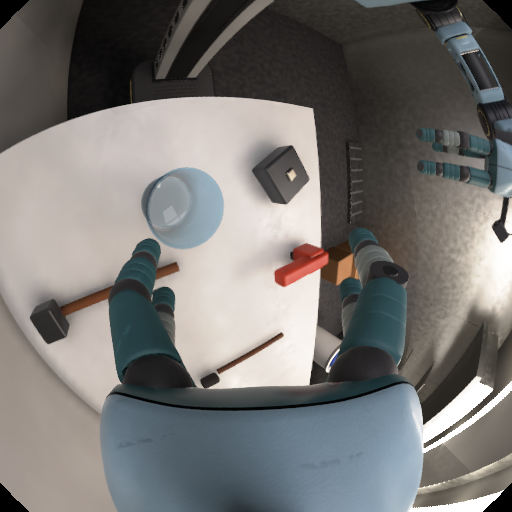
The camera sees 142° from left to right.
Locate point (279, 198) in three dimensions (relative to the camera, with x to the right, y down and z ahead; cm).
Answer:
(4.6, -11.2, 38.8)

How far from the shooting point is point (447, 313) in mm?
1608

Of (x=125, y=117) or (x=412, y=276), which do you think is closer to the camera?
(x=125, y=117)

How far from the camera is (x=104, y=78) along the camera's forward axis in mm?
620

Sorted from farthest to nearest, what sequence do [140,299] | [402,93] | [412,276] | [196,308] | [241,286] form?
[412,276] > [402,93] > [241,286] > [196,308] > [140,299]

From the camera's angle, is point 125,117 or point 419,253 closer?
point 125,117

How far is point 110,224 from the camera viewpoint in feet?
0.865

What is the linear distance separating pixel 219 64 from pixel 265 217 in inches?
53.30

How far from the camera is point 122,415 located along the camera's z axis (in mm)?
24

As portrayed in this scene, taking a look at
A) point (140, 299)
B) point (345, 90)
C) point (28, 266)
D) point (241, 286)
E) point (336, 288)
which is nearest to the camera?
point (140, 299)

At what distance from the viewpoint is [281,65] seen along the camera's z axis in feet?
3.883

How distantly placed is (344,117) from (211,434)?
8.282 ft

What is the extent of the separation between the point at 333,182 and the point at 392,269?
6.993ft

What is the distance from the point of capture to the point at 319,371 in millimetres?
2551

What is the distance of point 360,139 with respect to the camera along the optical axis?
1.950m

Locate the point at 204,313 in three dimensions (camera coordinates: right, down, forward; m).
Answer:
(-0.109, 0.121, 0.414)

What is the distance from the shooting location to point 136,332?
4.8cm

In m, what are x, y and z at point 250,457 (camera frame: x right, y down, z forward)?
(-0.001, 0.029, 0.020)

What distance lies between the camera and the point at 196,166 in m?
0.317

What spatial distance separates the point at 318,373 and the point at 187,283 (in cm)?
288.5

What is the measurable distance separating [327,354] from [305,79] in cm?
283.4

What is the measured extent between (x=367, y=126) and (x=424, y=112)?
72.7cm

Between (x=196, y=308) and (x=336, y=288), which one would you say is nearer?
(x=196, y=308)
